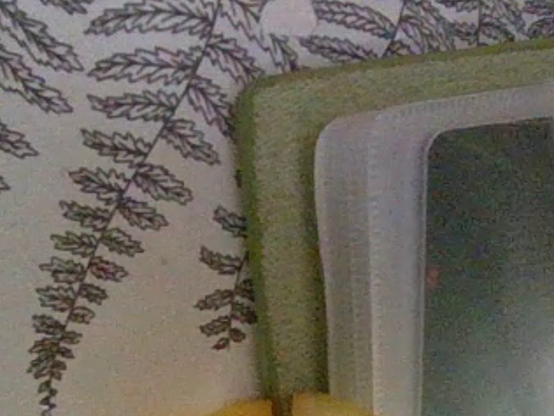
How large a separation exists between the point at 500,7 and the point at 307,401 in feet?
0.198

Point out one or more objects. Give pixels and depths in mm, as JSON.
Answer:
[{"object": "card holder", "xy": [281, 216], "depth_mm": 85}, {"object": "grey card", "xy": [491, 269], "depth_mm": 101}]

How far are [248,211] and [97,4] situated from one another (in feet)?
0.099

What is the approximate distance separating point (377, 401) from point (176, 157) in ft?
0.148

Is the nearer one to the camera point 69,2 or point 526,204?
point 69,2

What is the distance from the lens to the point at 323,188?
0.086m

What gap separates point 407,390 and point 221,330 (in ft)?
0.097

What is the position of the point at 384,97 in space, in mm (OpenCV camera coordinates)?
(14, -14, 88)

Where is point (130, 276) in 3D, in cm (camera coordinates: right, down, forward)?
(-1.7, 0.8, 8.1)

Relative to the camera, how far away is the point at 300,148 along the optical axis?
8.4 centimetres

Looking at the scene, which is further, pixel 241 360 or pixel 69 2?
pixel 241 360

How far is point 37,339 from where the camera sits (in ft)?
0.253

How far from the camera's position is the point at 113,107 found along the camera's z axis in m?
0.075

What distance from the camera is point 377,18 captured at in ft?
0.287

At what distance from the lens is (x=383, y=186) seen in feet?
0.291

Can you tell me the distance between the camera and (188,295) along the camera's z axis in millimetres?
85

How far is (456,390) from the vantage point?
0.338ft
